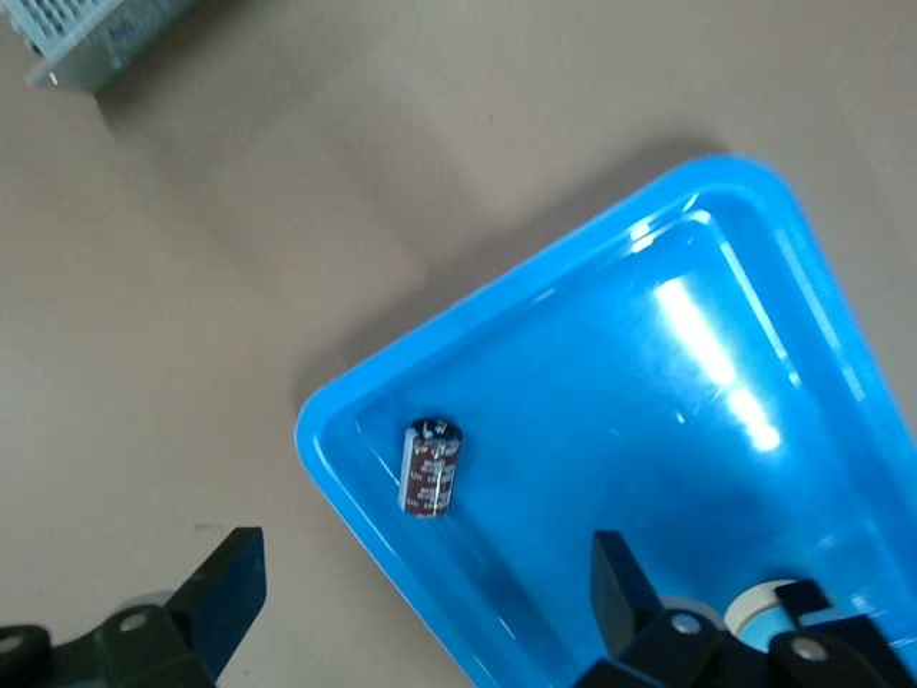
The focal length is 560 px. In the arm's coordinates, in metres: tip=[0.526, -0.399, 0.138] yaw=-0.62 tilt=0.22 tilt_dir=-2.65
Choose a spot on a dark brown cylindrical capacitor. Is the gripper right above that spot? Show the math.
Dark brown cylindrical capacitor: at (431, 437)
Spot straight below the gripper: (469, 390)
Offset right in the image ≈ -0.018 m
Offset up in the image ≈ -0.018 m
Image right, in the arm's axes = (cos(yaw), sin(yaw)) = (cos(-0.62), sin(-0.62)) = (0.814, -0.581)
Image up, in the arm's axes = (-sin(yaw), cos(yaw)) = (0.581, 0.814)
Move = offset right * image right + offset up * image up = -0.018 * (0.814, -0.581) + (-0.018) * (0.581, 0.814) = (-0.025, -0.004) m
New position = tip + move = (0.526, -0.399) + (-0.025, -0.004) = (0.501, -0.403) m
Length of the move = sqrt((-0.025)^2 + (-0.004)^2) = 0.025 m
Lined up (within 0.02 m)? 0.025 >= 0.02, so no
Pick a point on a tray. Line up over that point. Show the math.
Tray: at (666, 383)
Spot straight below the gripper: (469, 390)
Offset right in the image ≈ 0.103 m
Offset up in the image ≈ 0.006 m
Image right, in the arm's axes = (cos(yaw), sin(yaw)) = (cos(-0.62), sin(-0.62)) = (0.814, -0.581)
Image up, in the arm's axes = (-sin(yaw), cos(yaw)) = (0.581, 0.814)
Move = offset right * image right + offset up * image up = 0.103 * (0.814, -0.581) + 0.006 * (0.581, 0.814) = (0.087, -0.055) m
New position = tip + move = (0.526, -0.399) + (0.087, -0.055) = (0.613, -0.454) m
Length of the move = sqrt(0.087^2 + (-0.055)^2) = 0.103 m
Already lined up (within 0.02 m)? 0.103 >= 0.02, so no
